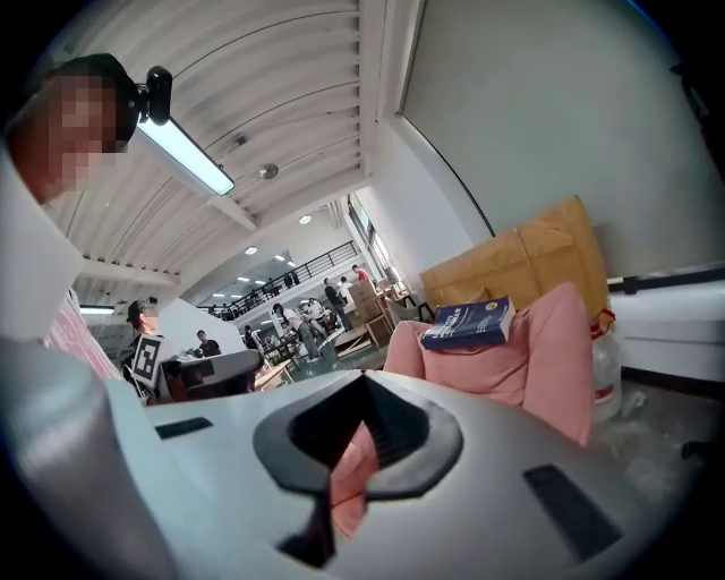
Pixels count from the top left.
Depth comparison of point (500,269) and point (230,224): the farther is point (230,224).
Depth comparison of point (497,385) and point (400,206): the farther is point (400,206).
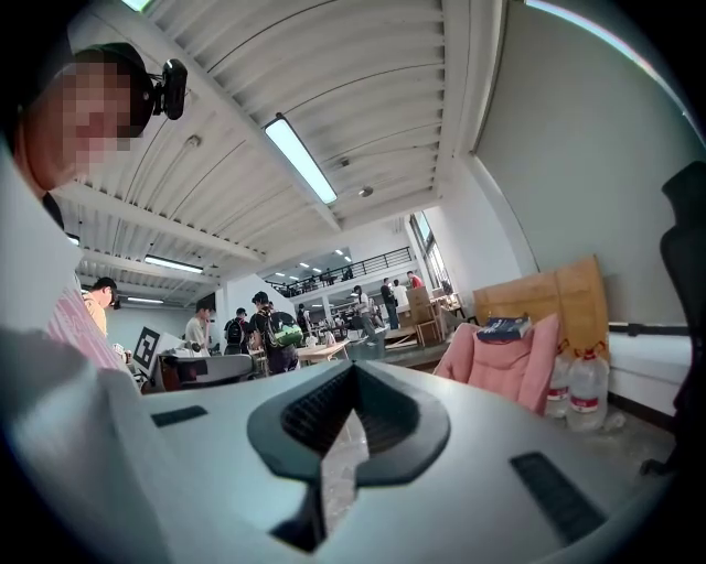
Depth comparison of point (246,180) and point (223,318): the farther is point (223,318).
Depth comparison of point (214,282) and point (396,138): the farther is point (214,282).
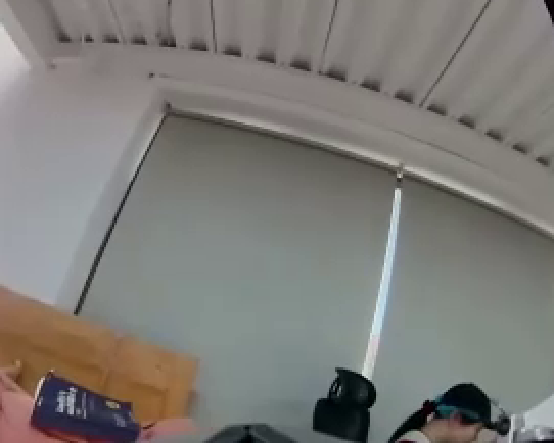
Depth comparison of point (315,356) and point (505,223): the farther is point (505,223).
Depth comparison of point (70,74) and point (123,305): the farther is point (70,74).
